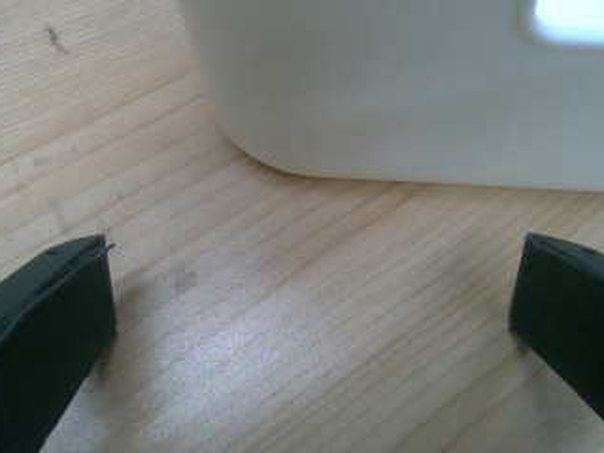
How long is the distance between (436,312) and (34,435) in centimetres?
8.6

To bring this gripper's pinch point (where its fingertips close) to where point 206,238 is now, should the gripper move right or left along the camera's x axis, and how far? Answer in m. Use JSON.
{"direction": "left", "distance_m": 0.026}

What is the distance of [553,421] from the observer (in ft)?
0.309

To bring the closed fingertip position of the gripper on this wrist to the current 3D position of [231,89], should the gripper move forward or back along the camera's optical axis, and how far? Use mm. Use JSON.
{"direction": "back", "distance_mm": 19}

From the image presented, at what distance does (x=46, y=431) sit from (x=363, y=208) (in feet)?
0.283

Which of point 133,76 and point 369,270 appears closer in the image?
point 369,270

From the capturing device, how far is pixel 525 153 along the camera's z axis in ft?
0.352

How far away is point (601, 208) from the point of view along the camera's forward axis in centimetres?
11.9

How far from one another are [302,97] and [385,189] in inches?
1.56

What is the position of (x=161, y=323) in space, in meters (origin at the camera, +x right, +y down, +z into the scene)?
(-0.034, 0.024, 0.097)

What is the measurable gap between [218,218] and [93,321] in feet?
0.143

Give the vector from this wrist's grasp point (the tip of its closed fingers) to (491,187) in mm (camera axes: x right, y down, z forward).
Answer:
(53, -18, 6)

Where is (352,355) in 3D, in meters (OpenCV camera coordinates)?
(0.011, 0.030, 0.097)

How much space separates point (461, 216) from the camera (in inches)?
4.53

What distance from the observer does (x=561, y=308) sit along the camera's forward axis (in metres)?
0.077

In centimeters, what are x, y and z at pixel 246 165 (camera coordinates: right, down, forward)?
(-1.6, -1.8, 11.8)

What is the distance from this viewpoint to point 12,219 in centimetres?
10.4

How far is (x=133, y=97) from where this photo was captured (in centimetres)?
12.5

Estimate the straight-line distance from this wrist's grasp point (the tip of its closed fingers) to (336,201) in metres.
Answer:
0.017

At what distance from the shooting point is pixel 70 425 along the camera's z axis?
8.5 cm

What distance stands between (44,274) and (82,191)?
0.165 feet

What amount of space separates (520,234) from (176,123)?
0.337 ft

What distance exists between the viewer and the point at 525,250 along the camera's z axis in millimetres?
85

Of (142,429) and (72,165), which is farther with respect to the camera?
(72,165)

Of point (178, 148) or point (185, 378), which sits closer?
point (185, 378)
